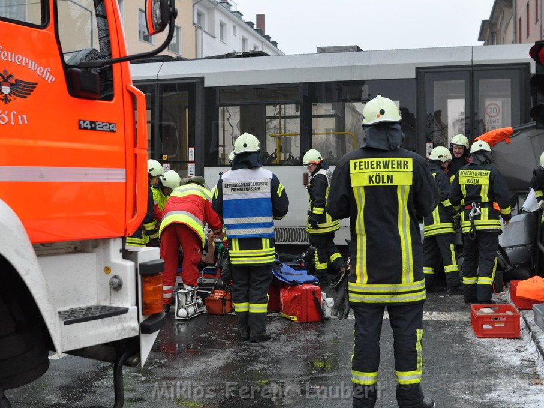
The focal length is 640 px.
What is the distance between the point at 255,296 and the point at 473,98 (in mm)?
5674

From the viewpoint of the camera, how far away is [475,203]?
765 cm

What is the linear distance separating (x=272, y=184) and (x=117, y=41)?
125 inches

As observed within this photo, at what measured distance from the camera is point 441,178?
869cm

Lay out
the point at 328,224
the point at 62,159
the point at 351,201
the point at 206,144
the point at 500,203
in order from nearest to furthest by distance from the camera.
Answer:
the point at 62,159
the point at 351,201
the point at 500,203
the point at 328,224
the point at 206,144

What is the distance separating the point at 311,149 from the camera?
10614 mm

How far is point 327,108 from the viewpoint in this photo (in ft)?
35.3

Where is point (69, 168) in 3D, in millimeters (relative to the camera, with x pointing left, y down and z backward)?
(987, -174, -3129)

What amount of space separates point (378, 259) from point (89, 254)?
182cm

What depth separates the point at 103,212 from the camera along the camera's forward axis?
3.30m

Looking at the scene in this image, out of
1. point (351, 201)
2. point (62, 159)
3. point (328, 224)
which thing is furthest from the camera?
point (328, 224)

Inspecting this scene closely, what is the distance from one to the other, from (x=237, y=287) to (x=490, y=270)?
309cm

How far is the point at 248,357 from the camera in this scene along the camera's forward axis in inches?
227

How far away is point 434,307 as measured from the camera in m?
7.77

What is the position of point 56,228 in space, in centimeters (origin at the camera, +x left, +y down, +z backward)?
(103, 12, -309)

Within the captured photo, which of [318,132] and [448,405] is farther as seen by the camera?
[318,132]

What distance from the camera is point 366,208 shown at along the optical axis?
164 inches

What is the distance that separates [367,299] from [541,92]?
4.47 meters

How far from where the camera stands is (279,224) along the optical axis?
35.8 ft

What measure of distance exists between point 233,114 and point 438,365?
6.79 metres

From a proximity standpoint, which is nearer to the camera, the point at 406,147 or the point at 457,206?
the point at 457,206

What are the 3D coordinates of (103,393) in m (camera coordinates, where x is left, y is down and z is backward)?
(1.25, 1.41, -4.77)
